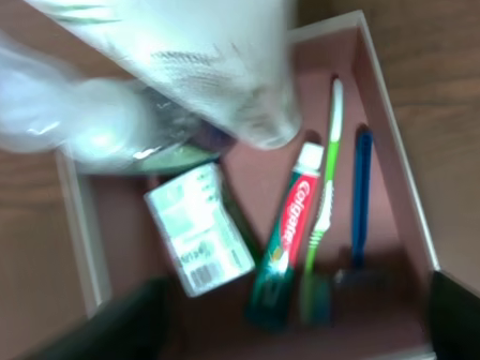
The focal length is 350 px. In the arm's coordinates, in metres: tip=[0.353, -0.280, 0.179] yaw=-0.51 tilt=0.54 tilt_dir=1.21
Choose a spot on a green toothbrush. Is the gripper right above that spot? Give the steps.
Green toothbrush: pixel (314, 289)
Going straight down, the gripper lands at: (308, 227)
Gap right in the image ≈ 0.005 m
Gap up in the image ≈ -0.048 m
Image right, in the arm's axes = (cos(yaw), sin(yaw)) = (cos(-0.51), sin(-0.51)) = (0.873, -0.488)
Image up, in the arm's axes = (-sin(yaw), cos(yaw)) = (0.488, 0.873)
Move = gap right * image right + gap up * image up = 0.005 * (0.873, -0.488) + (-0.048) * (0.488, 0.873) = (-0.019, -0.044) m
Target = tip + move = (0.353, -0.280) + (-0.019, -0.044) = (0.334, -0.324) m
Length of the move = sqrt((-0.019)^2 + (-0.044)^2) = 0.048 m
Lined up (within 0.02 m)? 0.048 >= 0.02, so no
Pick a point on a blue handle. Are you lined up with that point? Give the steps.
Blue handle: pixel (364, 141)
Going straight down, the gripper lands at: (308, 227)
Gap right in the image ≈ 0.044 m
Gap up in the image ≈ 0.067 m
Image right, in the arm's axes = (cos(yaw), sin(yaw)) = (cos(-0.51), sin(-0.51)) = (0.873, -0.488)
Image up, in the arm's axes = (-sin(yaw), cos(yaw)) = (0.488, 0.873)
Move = gap right * image right + gap up * image up = 0.044 * (0.873, -0.488) + 0.067 * (0.488, 0.873) = (0.071, 0.037) m
Target = tip + move = (0.353, -0.280) + (0.071, 0.037) = (0.424, -0.243) m
Length of the move = sqrt(0.071^2 + 0.037^2) = 0.080 m
Lined up (within 0.02 m)? 0.080 >= 0.02, so no
